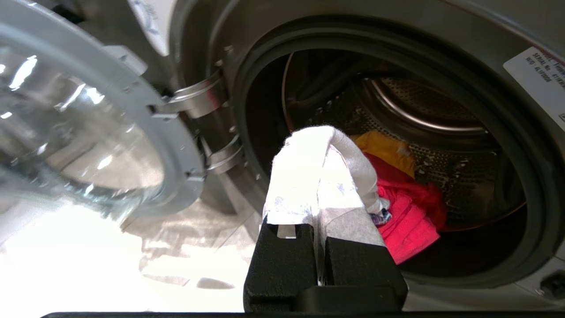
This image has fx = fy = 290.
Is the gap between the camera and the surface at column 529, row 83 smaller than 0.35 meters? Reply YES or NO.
YES

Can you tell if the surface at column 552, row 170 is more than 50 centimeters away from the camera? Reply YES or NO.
NO

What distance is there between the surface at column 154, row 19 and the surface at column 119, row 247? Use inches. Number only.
37.4

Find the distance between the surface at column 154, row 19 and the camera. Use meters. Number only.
0.336

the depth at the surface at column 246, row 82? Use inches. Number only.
15.7

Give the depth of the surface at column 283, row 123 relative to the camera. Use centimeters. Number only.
58.0

